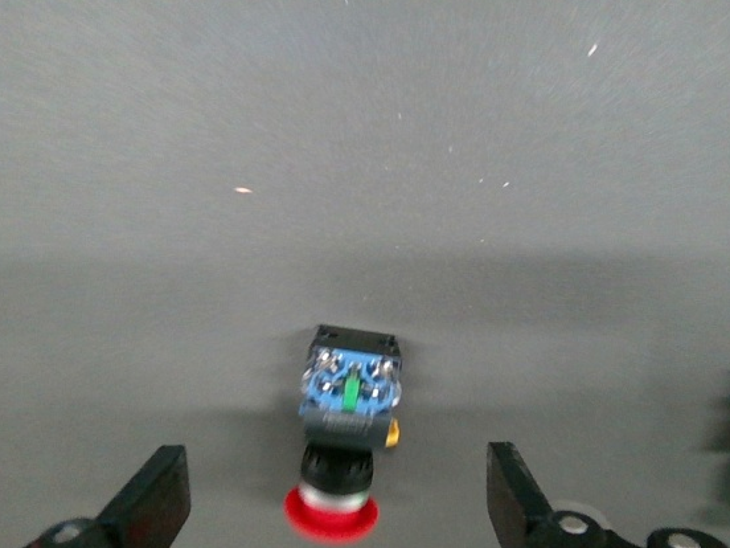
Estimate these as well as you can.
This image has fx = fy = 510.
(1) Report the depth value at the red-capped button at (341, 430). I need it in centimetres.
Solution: Close to 18.7 centimetres.
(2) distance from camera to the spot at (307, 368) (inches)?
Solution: That's 7.5 inches.
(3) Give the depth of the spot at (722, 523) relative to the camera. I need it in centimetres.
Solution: Somewhere near 23.4 centimetres.
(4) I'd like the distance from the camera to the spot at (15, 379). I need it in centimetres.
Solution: 21.2 centimetres or so.
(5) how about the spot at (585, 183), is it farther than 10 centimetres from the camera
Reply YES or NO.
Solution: YES
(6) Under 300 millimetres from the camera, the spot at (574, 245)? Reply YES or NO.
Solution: YES
